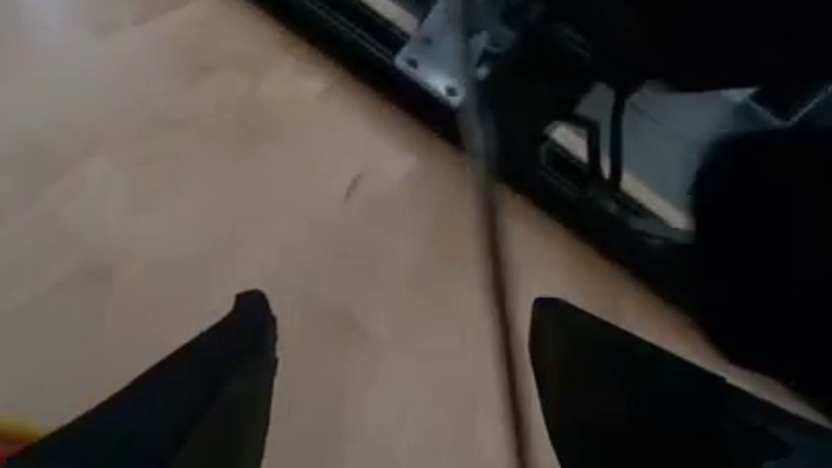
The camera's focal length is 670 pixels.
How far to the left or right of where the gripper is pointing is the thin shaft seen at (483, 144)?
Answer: Right 7.9 cm
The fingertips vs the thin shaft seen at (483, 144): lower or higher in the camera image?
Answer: Lower
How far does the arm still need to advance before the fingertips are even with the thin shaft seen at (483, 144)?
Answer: 31.2 cm
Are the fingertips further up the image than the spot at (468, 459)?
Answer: Yes
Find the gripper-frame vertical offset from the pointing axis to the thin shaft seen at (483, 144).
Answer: Down 5.0 cm
